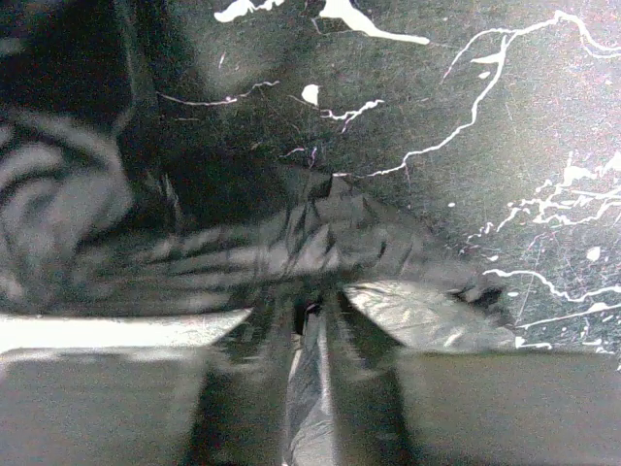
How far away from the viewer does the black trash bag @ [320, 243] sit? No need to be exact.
About 14 cm

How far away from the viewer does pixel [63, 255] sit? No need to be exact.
About 14 cm

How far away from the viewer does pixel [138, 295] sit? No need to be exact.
About 15 cm

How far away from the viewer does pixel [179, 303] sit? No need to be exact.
About 15 cm

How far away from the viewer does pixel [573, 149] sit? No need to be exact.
About 13 cm

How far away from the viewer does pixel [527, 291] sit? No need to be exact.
About 16 cm

